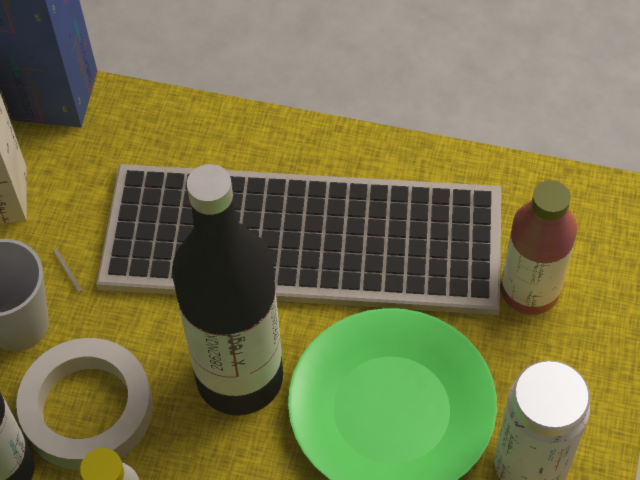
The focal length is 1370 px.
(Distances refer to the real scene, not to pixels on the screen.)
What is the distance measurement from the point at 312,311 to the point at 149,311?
0.476ft

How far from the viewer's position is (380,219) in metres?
1.247

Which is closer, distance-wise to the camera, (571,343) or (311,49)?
(571,343)

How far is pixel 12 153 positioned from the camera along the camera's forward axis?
48.51 inches

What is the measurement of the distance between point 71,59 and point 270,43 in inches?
40.74

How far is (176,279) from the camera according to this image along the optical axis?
1.014 metres

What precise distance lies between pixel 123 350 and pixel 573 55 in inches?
50.78

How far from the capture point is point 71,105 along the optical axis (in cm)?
129.3

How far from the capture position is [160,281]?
3.994 ft

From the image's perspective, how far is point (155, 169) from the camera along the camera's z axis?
1.280 meters

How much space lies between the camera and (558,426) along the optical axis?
3.294ft

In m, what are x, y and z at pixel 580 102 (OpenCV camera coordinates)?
(0.419, -0.221, 2.200)

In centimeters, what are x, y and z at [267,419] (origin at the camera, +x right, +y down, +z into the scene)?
(-4.5, 15.2, 116.2)

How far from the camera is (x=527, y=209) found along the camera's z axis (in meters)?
1.116

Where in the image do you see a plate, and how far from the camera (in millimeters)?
(392,399), 1165 millimeters

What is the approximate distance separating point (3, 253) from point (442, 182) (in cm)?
40.7

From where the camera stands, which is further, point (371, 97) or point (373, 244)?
point (371, 97)

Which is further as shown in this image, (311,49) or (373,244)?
(311,49)
